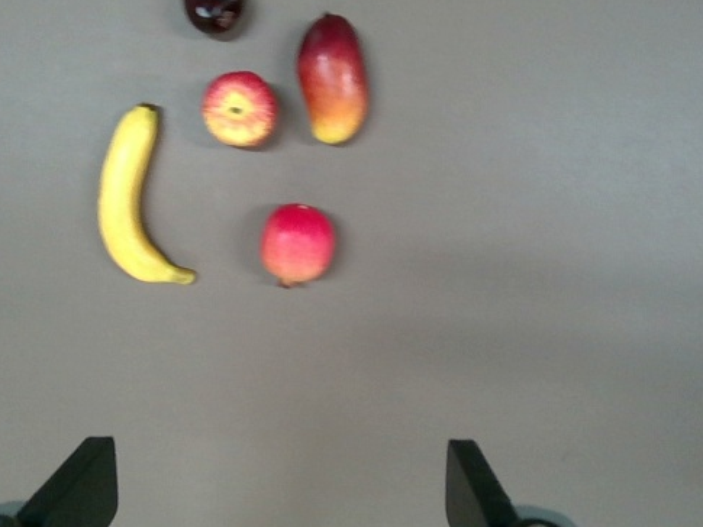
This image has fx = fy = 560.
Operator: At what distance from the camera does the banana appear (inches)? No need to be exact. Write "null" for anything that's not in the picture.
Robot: Looking through the camera, the banana is about 22 in away.
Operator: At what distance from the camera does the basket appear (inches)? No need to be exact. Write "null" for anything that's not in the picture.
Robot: null
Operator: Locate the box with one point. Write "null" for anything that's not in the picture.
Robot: null
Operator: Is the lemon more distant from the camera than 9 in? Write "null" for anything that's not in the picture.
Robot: null
